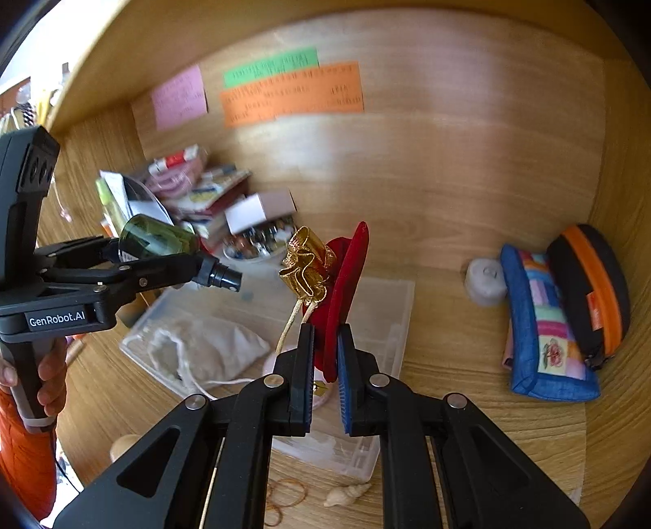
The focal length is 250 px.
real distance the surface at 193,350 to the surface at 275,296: 15 centimeters.
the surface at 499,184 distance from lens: 23 centimeters.
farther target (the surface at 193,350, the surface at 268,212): The surface at 268,212.
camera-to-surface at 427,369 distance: 22 centimeters.
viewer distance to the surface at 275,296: 33 centimeters.
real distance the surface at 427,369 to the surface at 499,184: 23 centimeters.
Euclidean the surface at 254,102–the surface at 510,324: 43 centimeters.
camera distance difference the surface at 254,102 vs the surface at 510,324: 6 centimeters.
